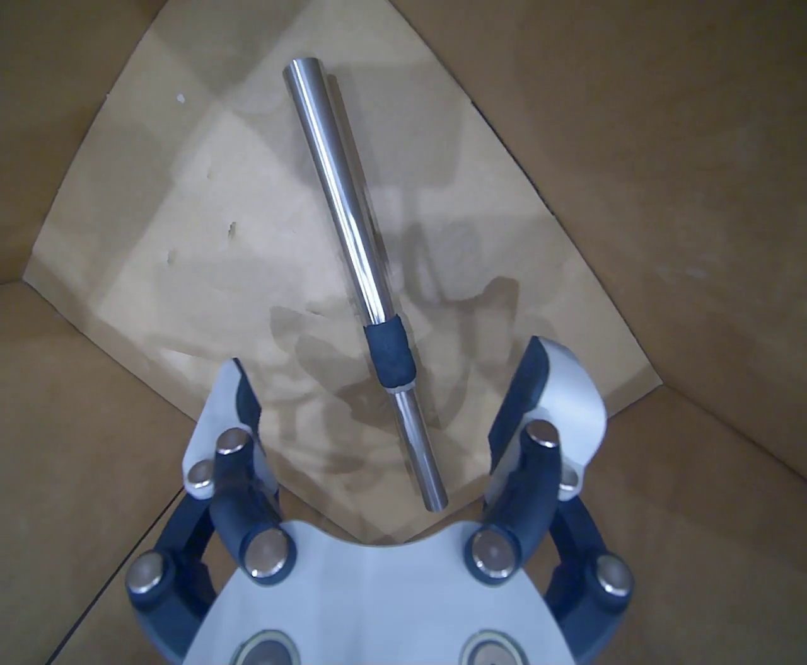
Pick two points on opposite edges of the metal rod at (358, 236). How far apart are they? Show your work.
True size ≈ 22.1 cm
Endpoints: (303, 58), (444, 508)
Size in the image = √((444 − 303)² + (508 − 58)²) = 472 px
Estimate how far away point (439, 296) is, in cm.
14.9
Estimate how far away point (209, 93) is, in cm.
11.9
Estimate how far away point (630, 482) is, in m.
0.140
